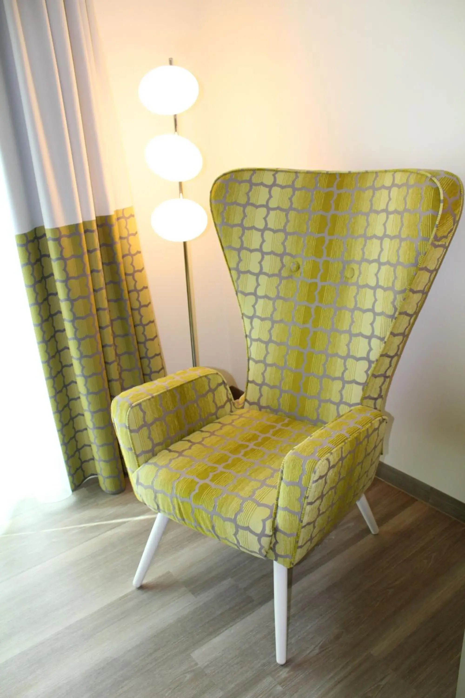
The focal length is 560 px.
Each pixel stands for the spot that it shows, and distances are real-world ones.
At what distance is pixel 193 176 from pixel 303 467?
109cm

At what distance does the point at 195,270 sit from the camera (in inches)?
100

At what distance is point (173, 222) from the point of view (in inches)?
75.0

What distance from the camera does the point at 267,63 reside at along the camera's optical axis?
6.68 ft

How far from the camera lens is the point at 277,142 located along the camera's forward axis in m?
2.10

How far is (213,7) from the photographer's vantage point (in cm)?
217

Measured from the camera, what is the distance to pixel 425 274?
1.44 meters

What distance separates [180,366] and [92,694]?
145 cm

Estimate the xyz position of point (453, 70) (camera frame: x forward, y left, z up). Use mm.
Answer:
(1512, -594, 749)

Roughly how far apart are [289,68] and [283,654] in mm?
1832

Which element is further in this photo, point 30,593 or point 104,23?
point 104,23

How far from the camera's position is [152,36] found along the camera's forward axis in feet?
7.03

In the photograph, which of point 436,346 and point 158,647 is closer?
point 158,647

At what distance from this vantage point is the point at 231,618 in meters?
1.55

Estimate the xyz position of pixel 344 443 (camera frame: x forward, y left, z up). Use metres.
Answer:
(1.27, -0.25, -0.22)

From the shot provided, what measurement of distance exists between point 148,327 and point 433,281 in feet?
3.43

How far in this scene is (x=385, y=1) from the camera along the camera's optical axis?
5.29 feet

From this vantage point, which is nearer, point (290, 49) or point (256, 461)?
point (256, 461)

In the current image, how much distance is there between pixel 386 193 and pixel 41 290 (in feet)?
3.77

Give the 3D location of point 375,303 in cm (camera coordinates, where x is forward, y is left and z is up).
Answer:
(151, -38, 12)

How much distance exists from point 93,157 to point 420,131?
3.42 feet
